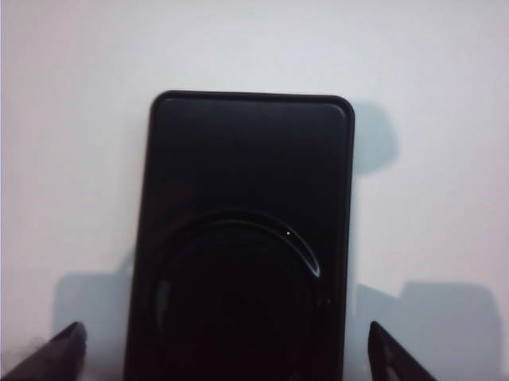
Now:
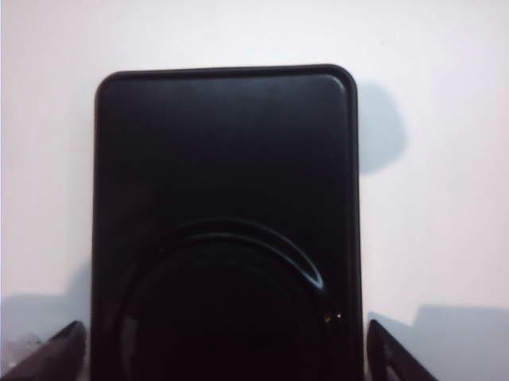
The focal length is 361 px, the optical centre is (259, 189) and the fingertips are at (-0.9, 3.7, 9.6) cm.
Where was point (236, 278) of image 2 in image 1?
[251, 259]
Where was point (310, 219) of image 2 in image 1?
[312, 213]
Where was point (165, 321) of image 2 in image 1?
[193, 292]
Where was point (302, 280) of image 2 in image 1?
[301, 262]
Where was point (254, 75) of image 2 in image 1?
[274, 100]
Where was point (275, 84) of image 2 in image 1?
[291, 108]
